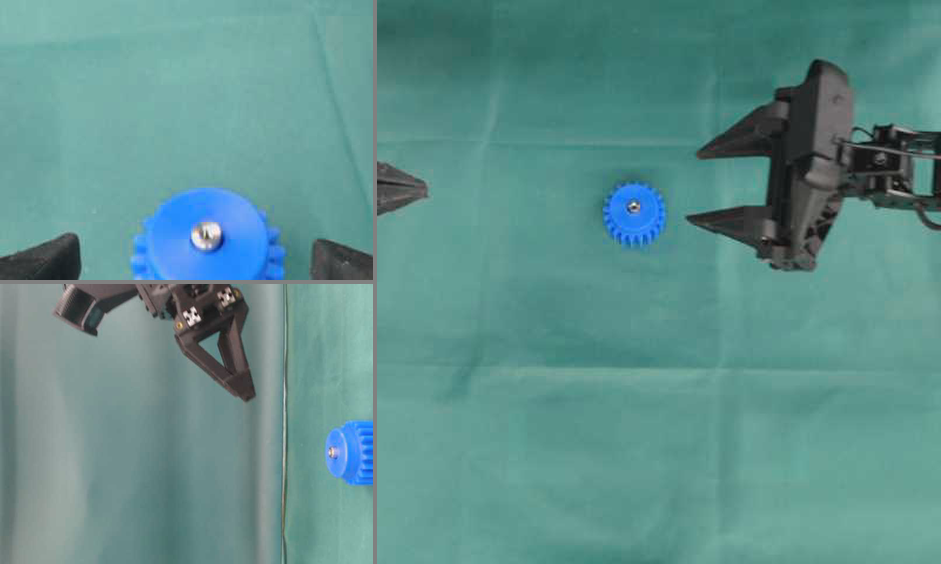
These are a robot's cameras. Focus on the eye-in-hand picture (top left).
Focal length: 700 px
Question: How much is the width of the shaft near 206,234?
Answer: 1.2 centimeters

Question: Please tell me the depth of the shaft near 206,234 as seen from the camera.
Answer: 27.8 centimeters

